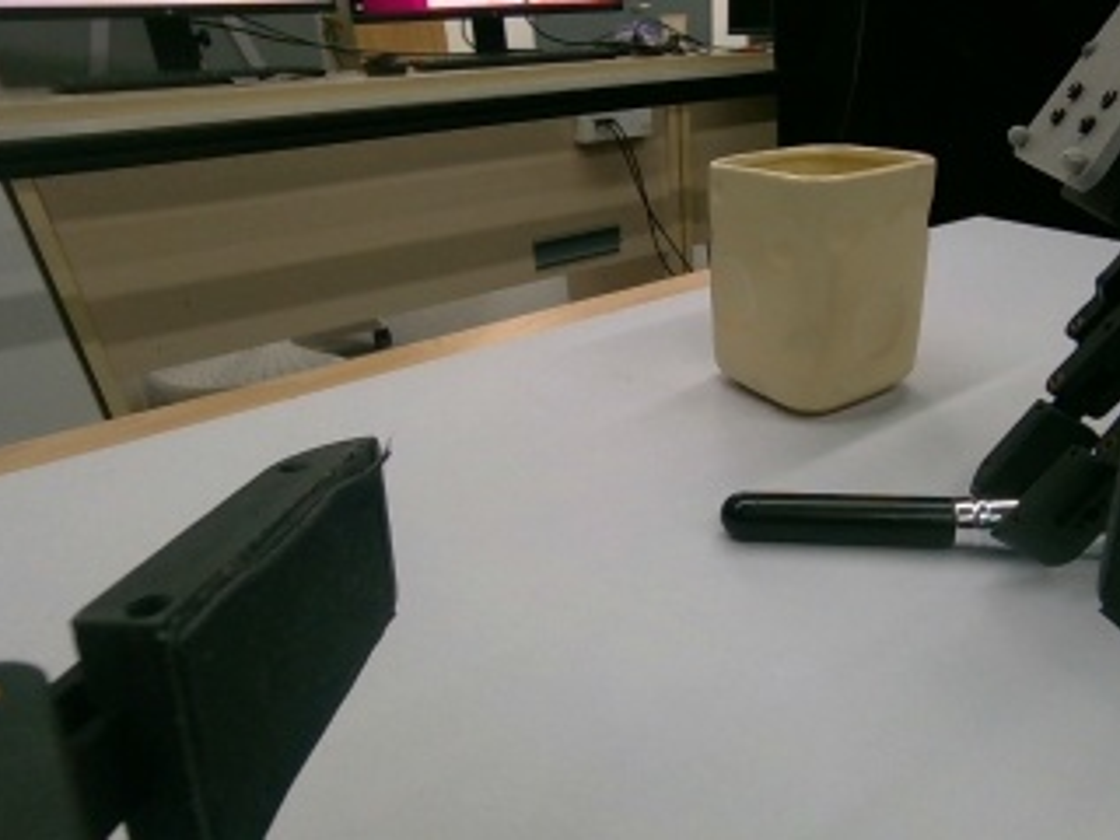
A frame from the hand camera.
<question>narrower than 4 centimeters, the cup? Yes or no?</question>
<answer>no</answer>
